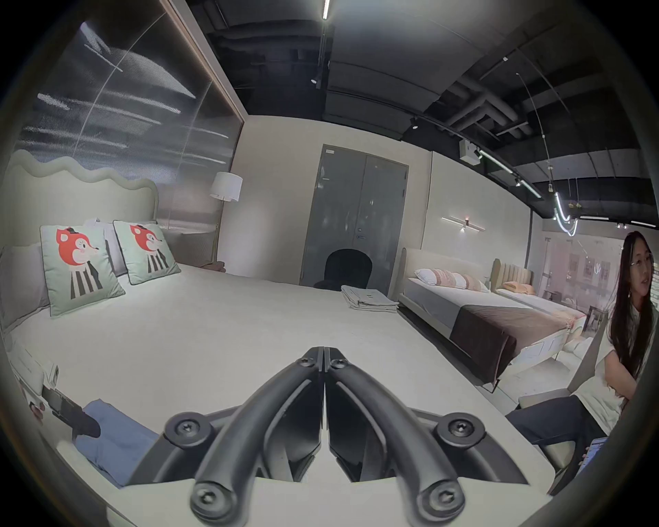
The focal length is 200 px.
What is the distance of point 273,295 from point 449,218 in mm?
3260

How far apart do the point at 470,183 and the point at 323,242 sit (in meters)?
3.096

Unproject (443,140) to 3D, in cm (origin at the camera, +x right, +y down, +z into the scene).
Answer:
(218.9, -238.7, 282.3)

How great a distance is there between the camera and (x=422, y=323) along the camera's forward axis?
217.7 centimetres

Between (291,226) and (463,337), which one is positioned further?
(291,226)

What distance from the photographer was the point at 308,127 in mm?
2602

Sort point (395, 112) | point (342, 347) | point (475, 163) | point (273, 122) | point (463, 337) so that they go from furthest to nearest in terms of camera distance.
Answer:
point (475, 163) → point (273, 122) → point (395, 112) → point (463, 337) → point (342, 347)

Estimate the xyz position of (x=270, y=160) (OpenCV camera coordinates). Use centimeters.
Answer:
(-90.4, -160.0, 263.6)

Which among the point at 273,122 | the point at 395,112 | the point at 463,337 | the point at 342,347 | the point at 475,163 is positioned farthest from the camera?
the point at 475,163

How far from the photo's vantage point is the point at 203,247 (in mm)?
2279

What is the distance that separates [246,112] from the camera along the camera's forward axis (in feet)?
7.737

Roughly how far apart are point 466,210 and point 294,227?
123.28 inches

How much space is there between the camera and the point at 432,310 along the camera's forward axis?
200.0 centimetres

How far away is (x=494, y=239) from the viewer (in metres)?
3.126

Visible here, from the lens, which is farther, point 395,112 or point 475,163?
point 475,163

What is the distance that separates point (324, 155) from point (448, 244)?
8.441 feet

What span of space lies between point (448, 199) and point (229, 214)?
367.4cm

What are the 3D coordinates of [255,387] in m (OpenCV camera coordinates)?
(-0.170, 0.283, 0.371)

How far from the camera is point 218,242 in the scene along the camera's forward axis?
2.714m

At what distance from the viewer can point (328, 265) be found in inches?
81.60

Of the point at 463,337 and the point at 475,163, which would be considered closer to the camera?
the point at 463,337

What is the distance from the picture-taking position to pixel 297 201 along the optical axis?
276.5 cm

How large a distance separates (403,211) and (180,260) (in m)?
3.192
